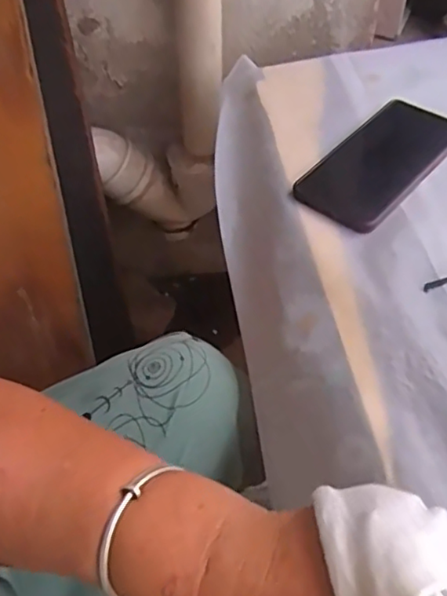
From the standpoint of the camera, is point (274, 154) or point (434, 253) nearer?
point (434, 253)

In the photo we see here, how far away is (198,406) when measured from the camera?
0.433 metres

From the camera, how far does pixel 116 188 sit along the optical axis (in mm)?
745

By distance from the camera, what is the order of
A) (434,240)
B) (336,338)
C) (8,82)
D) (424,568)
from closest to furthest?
1. (424,568)
2. (336,338)
3. (434,240)
4. (8,82)

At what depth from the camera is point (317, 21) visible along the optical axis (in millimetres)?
658

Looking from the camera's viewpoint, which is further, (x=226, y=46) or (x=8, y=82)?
(x=226, y=46)

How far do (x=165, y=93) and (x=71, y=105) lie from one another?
14.3cm

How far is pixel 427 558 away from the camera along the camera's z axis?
0.195 metres

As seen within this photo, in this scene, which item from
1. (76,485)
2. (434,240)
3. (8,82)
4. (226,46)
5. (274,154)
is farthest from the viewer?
(226,46)

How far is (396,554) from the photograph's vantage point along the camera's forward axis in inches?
7.77

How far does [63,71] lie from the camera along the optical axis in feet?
2.033

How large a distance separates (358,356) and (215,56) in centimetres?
40.6

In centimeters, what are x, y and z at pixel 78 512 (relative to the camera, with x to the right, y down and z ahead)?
(-6.1, 8.9, 25.6)

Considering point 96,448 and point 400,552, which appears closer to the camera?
point 400,552

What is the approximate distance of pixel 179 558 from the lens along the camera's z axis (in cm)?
23.6

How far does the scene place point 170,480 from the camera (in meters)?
0.268

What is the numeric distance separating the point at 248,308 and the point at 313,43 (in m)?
0.375

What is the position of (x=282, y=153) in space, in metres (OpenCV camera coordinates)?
(0.054, -0.131, 0.530)

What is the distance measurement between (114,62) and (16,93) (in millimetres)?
138

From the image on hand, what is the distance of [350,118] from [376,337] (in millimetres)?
252

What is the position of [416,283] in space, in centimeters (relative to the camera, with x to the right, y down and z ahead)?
(13.8, -1.1, 42.9)

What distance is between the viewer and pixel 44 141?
638mm

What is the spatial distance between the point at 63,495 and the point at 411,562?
14.4cm
